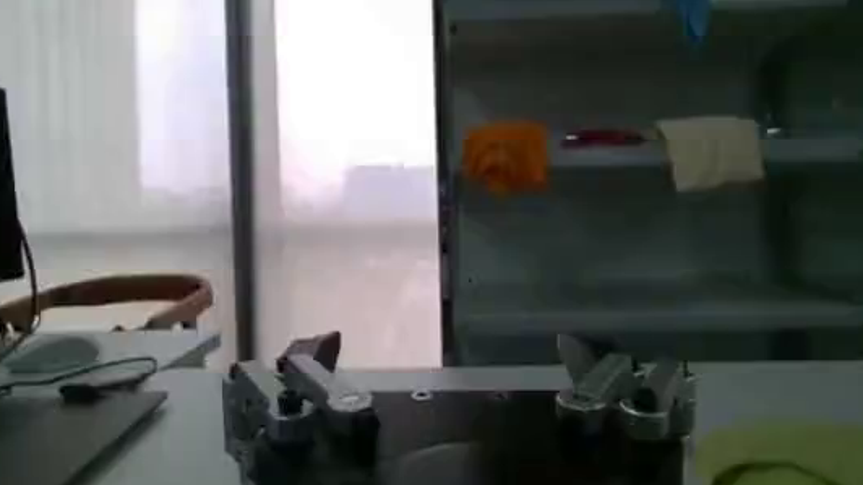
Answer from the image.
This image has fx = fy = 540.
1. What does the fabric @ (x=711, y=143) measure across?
197 mm.
